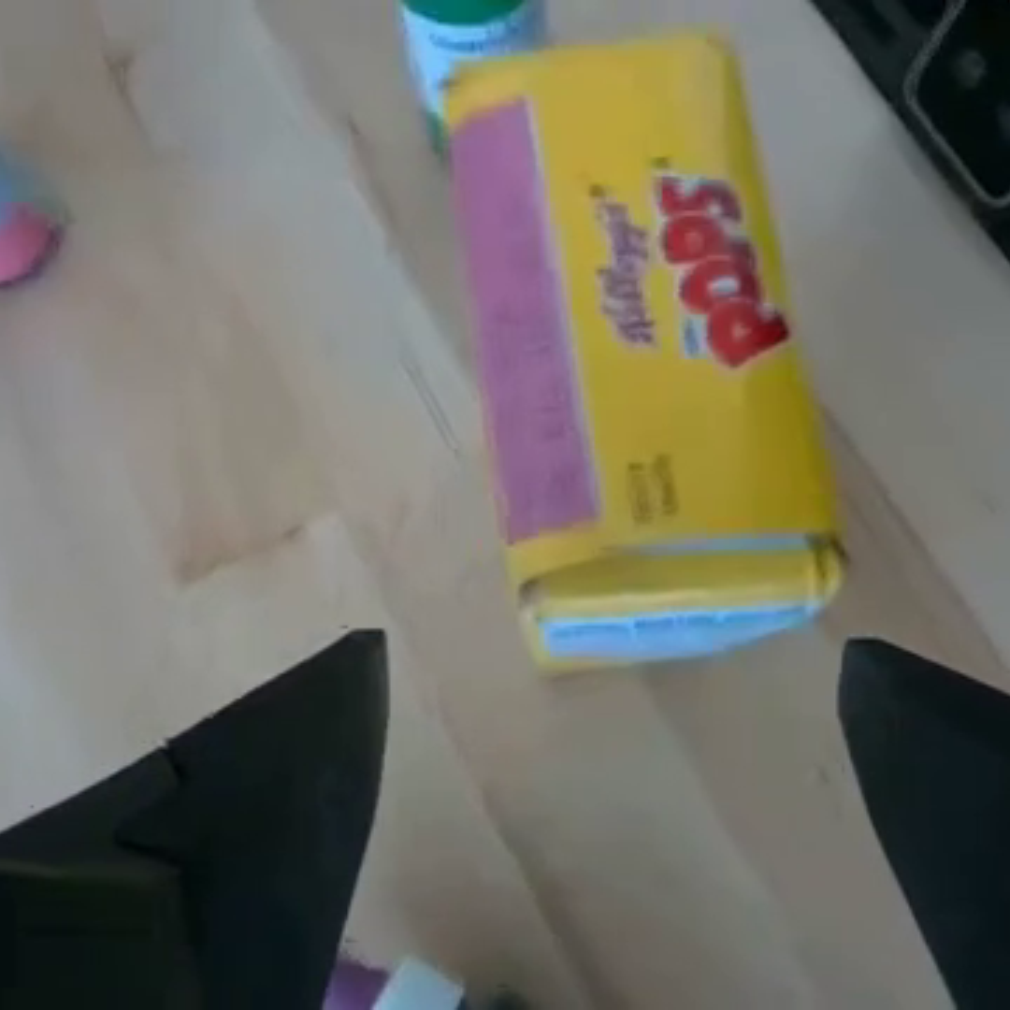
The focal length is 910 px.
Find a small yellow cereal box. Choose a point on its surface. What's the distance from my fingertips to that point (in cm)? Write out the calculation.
Where the fingertips would meet: pixel (619, 674), depth ≈ 11.0 cm
Small yellow cereal box: pixel (660, 478), depth ≈ 10.3 cm
Forward = object depth − fingertip depth = 10.3 − 11.0 = -0.7 cm
Right of the fingertips ≈ 0.4 cm
Down from the fingertips ≈ -2.3 cm
Straight-line distance = √(forward² + right² + down²) = √((-0.7)² + 0.4² + (-2.3)²) = 2.4 cm
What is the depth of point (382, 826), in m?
0.216
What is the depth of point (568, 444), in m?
0.106
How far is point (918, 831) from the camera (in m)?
0.089
